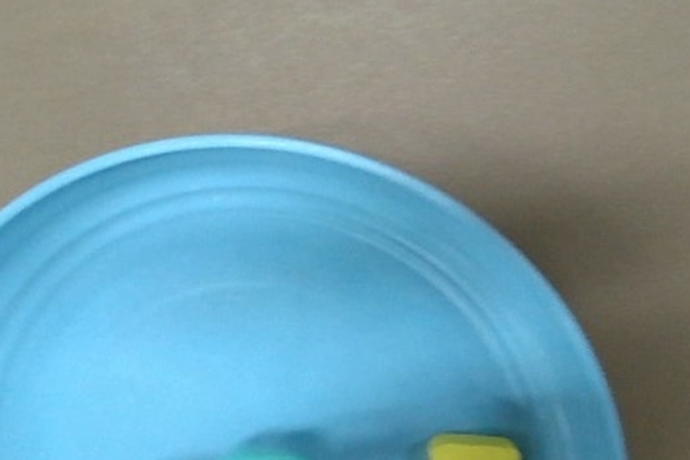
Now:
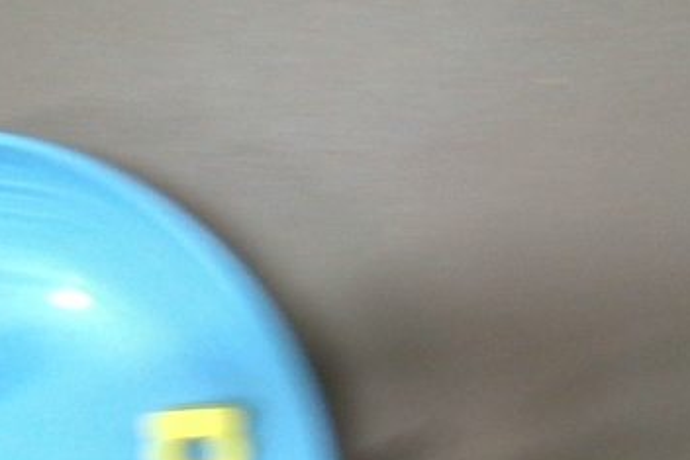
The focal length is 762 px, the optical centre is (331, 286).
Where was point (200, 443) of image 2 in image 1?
out of view
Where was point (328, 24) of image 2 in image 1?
[687, 81]
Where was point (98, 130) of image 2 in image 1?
[423, 149]
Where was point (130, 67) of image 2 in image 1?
[470, 89]
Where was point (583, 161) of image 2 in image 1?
out of view
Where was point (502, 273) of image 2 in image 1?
out of view
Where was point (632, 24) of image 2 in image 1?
out of view
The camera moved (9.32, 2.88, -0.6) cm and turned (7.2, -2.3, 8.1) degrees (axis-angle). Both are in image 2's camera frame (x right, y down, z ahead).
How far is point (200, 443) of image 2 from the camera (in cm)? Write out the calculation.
Match in image 1: out of view, so can't triangulate
Estimated depth ~ 20.6 cm
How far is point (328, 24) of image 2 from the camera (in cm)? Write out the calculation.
Match in image 1: (687, 81)
Lens distortion: small
Without the rotation = (687, 81) rotated by (-7.2, 2.3, -8.1) degrees = (688, 129)
Shift in x = 688 - 328 = 360 px
Pixels from centre = 688 - 331 = 357 px
Depth = (focal length * move right - pixels from centre * move ahead) / shift = (762 * 9.32 - 357 * (-0.6)) / 360 = (7101.84 - (-214.2)) / 360 = 7316.04 / 360 = 20.3 cm
